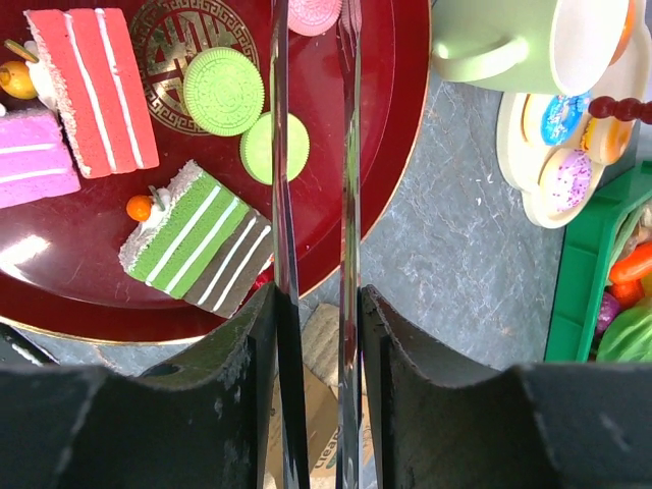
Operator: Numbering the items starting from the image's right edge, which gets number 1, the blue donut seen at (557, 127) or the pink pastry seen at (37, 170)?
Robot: The blue donut.
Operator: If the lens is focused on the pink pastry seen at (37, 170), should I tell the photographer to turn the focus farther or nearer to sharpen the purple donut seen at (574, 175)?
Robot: Farther.
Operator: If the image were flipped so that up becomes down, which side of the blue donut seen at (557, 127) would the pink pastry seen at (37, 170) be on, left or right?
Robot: Left.
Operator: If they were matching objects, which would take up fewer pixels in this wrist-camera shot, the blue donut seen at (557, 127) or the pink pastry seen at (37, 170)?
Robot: The blue donut.
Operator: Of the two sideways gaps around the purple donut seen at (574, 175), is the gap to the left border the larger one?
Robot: Yes.
